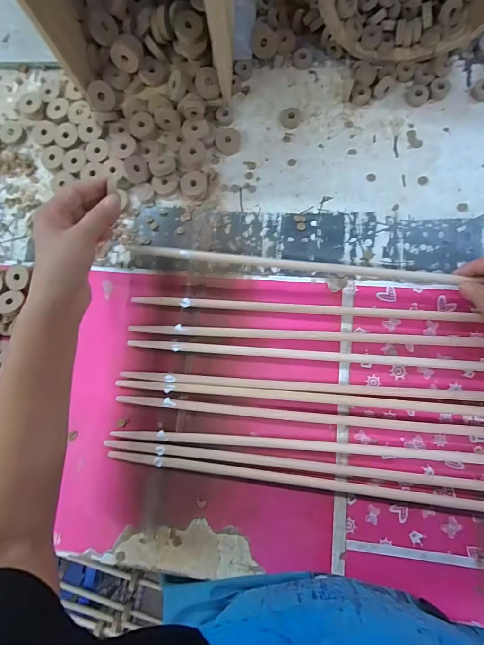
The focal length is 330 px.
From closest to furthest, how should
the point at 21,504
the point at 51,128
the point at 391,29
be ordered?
the point at 21,504
the point at 391,29
the point at 51,128

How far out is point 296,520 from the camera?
1.205 feet

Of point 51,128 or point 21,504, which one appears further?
point 51,128

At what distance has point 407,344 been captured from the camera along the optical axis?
0.383m

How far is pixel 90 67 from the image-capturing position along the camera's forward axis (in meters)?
0.433

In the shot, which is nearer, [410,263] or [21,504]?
[21,504]

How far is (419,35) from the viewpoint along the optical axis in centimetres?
41.2

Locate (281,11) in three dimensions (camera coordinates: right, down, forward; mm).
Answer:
(54, -427, 447)

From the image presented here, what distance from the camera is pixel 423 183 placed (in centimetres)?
41.0

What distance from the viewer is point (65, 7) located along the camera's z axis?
0.386 metres

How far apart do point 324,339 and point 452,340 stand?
0.139m

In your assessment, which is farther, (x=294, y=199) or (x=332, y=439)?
(x=294, y=199)

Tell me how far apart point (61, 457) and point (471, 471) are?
0.427 metres

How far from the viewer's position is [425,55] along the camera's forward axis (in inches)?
16.59

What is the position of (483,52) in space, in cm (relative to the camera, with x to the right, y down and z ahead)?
(31.2, -34.8, 42.0)

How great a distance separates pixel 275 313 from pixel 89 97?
0.381 m

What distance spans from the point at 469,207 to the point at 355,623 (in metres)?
0.437

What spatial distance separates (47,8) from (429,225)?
50.1 cm

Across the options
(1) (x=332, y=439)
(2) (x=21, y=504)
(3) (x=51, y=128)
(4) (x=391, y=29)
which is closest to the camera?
(2) (x=21, y=504)

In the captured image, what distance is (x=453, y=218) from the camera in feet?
1.307

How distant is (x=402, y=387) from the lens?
376 millimetres

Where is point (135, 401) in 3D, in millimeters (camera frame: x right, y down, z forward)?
(-130, 96, 398)

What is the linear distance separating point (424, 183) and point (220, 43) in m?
0.298
